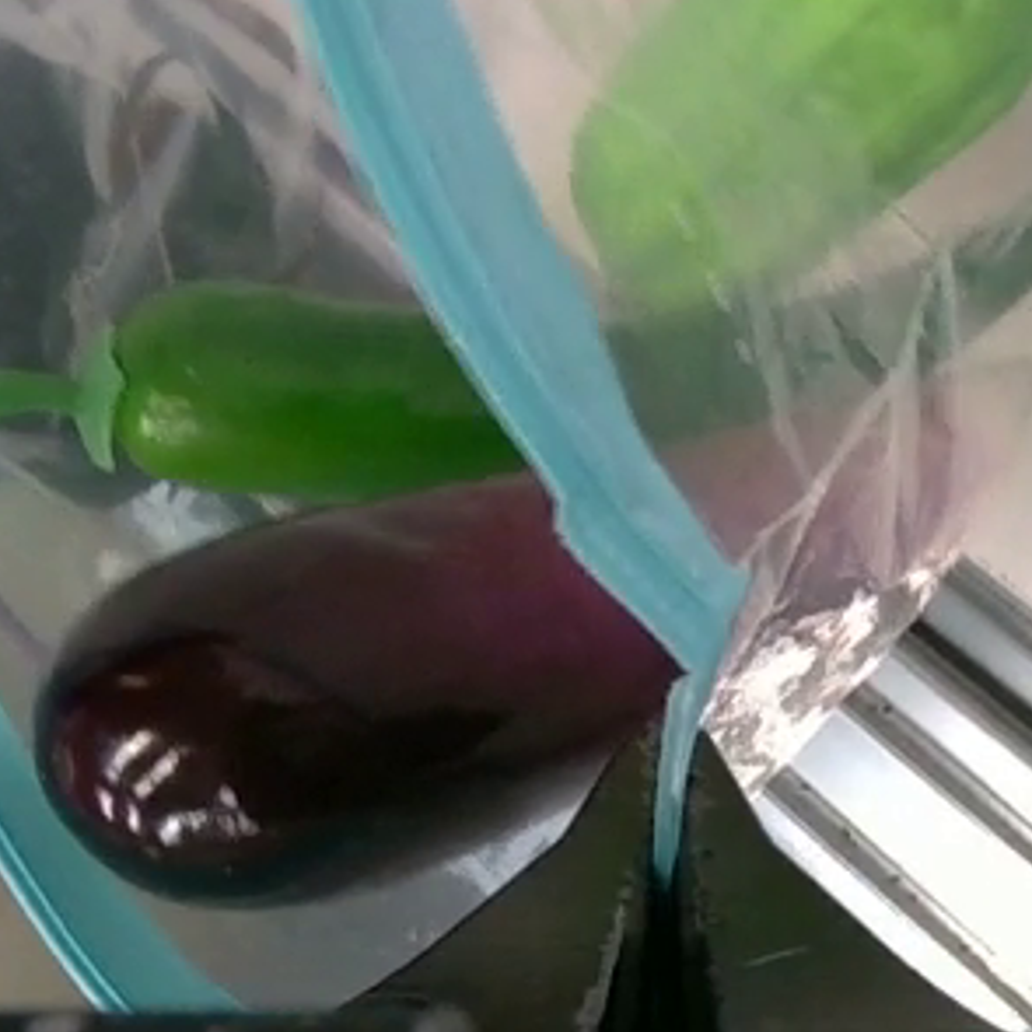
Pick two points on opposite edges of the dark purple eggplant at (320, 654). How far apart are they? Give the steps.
True size ≈ 4.0 cm
Opposite edges: (253, 528), (413, 827)
Size in pixels = √((413 − 253)² + (827 − 528)²) = 339 px
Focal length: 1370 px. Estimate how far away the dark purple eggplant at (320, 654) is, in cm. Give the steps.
Distance from the camera = focal length × true size ÷ size in pixels = 1370 × 4.0 ÷ 339 = 16.2 cm
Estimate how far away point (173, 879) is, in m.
0.145
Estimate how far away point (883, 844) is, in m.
0.332
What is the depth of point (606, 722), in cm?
17.3
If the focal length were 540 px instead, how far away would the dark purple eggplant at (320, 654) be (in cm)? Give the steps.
Distance from the camera = focal length × true size ÷ size in pixels = 540 × 4.0 ÷ 339 = 6.4 cm
